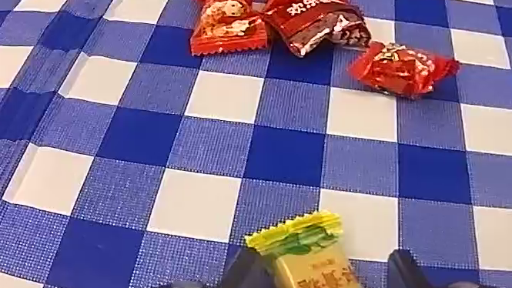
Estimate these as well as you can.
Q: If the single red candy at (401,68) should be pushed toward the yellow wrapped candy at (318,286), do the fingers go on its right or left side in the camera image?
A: right
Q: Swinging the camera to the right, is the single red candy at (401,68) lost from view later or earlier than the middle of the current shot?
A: later
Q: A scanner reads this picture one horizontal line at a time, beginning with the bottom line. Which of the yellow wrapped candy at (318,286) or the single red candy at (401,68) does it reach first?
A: the yellow wrapped candy
